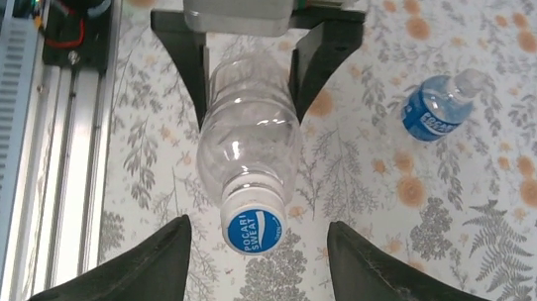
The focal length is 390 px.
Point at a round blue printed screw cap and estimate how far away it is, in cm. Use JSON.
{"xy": [254, 232], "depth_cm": 17.6}
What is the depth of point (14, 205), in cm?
40.5
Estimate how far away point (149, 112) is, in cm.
46.4
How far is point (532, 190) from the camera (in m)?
0.56
